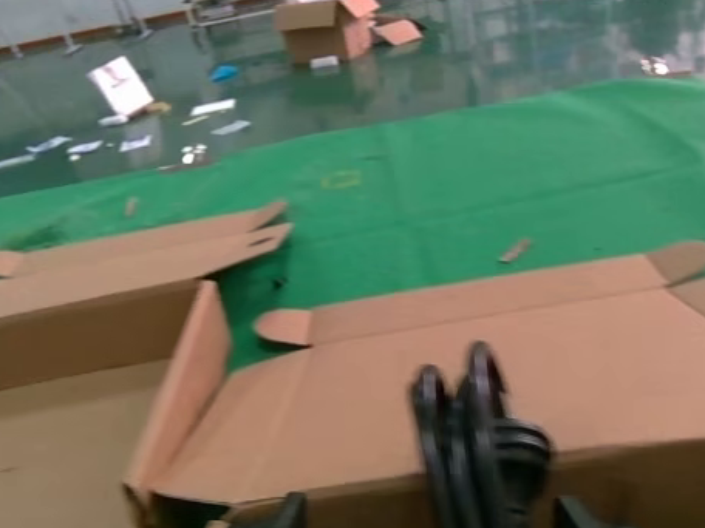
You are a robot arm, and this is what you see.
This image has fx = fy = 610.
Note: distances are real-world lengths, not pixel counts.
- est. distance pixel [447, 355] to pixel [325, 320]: 10.5 cm
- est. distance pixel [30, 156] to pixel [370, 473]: 387.3 cm
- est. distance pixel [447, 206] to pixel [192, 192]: 30.7 cm
